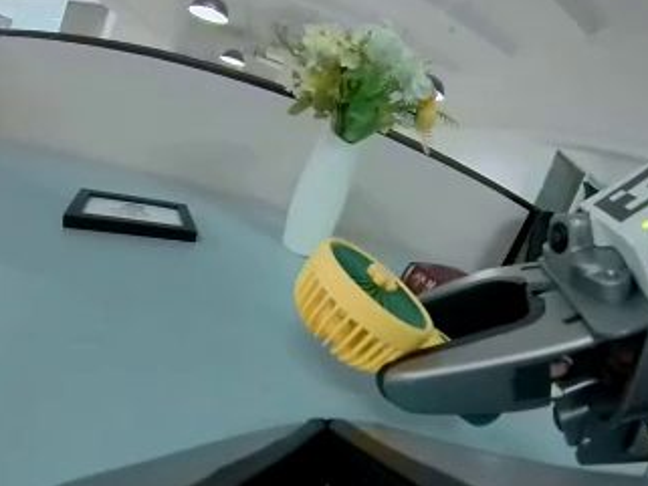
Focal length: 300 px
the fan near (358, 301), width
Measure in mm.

67 mm

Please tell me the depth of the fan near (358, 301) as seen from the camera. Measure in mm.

132 mm

